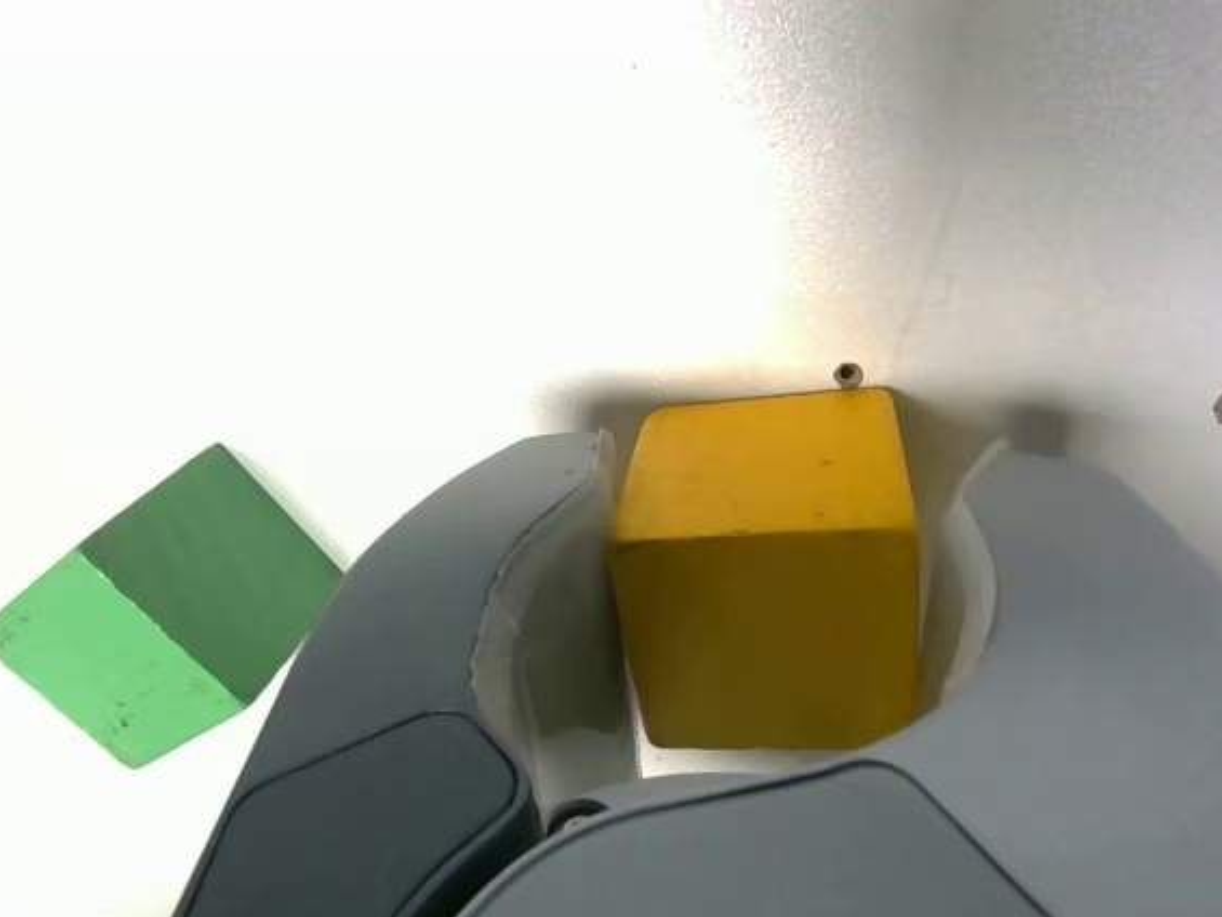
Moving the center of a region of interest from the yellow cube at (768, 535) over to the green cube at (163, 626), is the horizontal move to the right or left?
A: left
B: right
A
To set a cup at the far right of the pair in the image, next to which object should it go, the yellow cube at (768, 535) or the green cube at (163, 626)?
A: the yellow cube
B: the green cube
A
